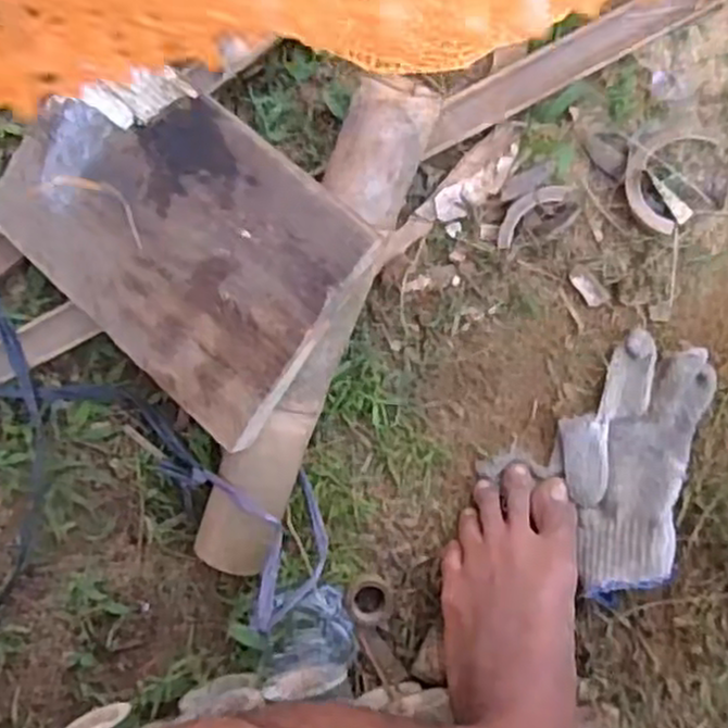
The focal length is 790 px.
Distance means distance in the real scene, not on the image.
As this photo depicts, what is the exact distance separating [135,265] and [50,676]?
0.38 m

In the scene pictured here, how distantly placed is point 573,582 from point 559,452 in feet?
0.33

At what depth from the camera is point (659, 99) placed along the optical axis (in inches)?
22.86

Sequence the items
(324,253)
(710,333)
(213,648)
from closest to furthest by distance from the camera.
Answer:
(324,253) → (710,333) → (213,648)

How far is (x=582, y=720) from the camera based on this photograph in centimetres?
59.6

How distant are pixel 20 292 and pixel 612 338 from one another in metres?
0.50

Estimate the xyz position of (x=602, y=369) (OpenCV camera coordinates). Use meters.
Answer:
(0.181, 0.004, 0.603)

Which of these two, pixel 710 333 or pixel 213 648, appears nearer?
pixel 710 333

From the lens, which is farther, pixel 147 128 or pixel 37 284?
pixel 37 284

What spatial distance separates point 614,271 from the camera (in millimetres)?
594

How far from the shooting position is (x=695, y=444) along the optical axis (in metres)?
0.59

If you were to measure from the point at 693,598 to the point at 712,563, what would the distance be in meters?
0.03

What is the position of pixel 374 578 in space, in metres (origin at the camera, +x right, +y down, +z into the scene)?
(0.008, 0.164, 0.609)

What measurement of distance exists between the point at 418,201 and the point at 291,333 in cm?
16.9

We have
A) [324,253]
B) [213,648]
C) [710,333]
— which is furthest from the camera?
[213,648]

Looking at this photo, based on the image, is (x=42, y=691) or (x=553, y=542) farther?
(x=42, y=691)

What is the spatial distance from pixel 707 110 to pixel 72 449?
0.56 metres

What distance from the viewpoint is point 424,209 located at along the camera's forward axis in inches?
24.39

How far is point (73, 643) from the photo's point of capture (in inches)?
26.55

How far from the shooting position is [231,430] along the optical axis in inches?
21.82

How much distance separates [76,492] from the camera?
0.67m

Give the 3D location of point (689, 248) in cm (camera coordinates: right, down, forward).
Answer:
(23.6, -8.4, 57.8)

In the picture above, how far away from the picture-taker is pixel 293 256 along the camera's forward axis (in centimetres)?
52.2
